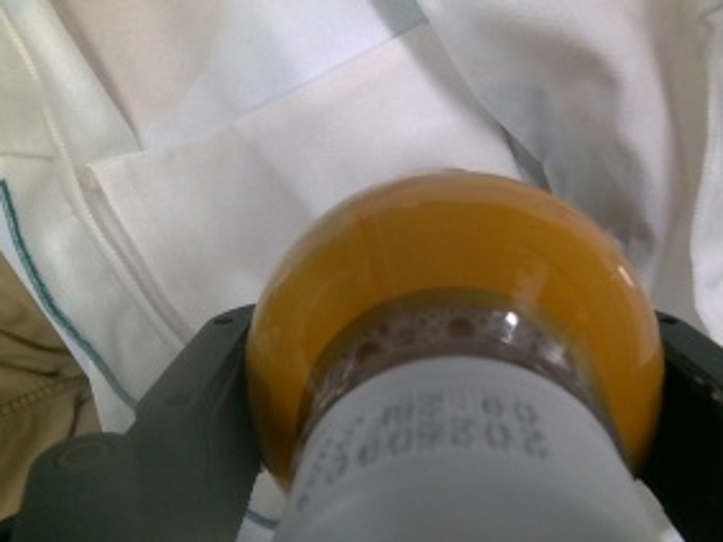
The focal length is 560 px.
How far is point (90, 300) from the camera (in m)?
0.163
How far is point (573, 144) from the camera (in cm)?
16.7
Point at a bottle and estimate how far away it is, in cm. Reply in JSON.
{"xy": [453, 354], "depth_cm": 6.9}
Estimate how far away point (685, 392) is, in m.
0.081
